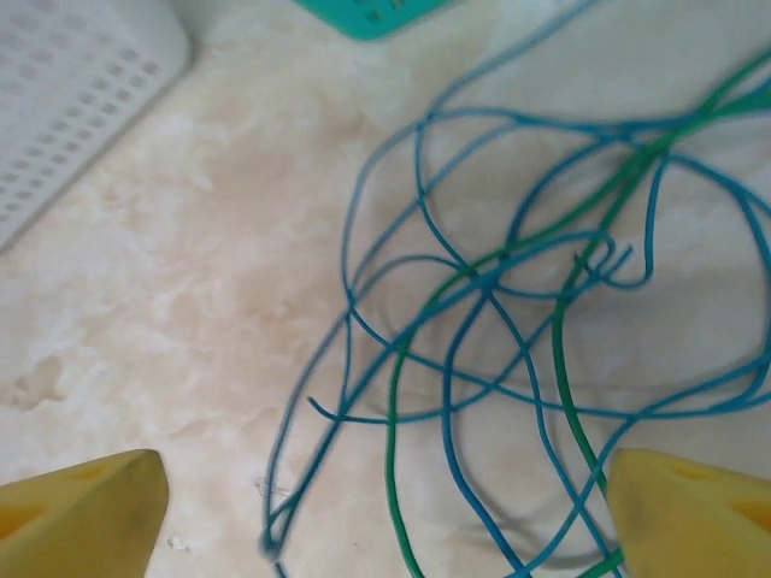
wrist cam: the teal basket near (359, 18) above or below the jaws' center line, how far
No need to be exact. up by 90mm
Up-down offset from the TCP line to the white basket near (84, 63), per the wrist camera? No need to be exact. up by 74mm
Left or right: where is the white basket near (84, 63) relative to the jaws? left
How far is the teal basket near (359, 18) from where the picture was taken? No need to be exact. 186mm
How much further along its pointing direction must the tool tip go to reach the level of the white basket near (84, 63)? No need to be exact. 168mm
